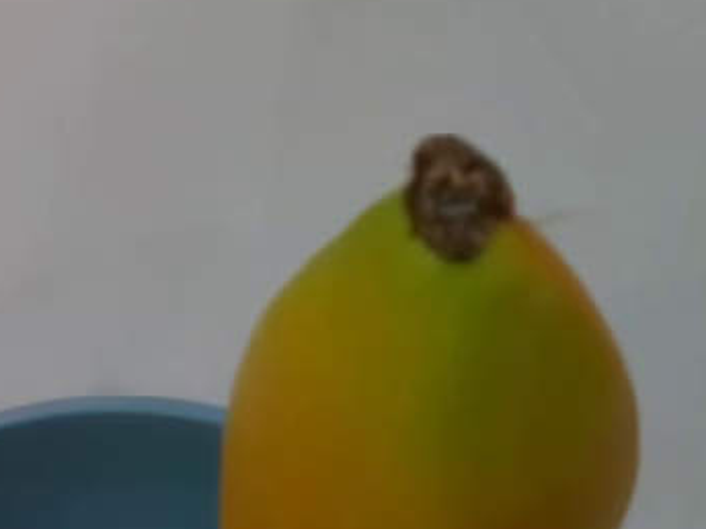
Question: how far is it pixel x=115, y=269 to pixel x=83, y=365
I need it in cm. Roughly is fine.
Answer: Roughly 3 cm in a straight line.

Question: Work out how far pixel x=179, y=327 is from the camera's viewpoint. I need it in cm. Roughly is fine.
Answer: I'd say 31 cm.

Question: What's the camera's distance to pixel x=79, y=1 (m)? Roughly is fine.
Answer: About 0.36 m from the camera.

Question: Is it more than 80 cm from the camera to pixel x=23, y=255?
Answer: no

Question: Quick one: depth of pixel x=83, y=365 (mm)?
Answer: Looks like 305 mm.

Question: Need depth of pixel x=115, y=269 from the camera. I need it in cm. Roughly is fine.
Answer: Looks like 32 cm.

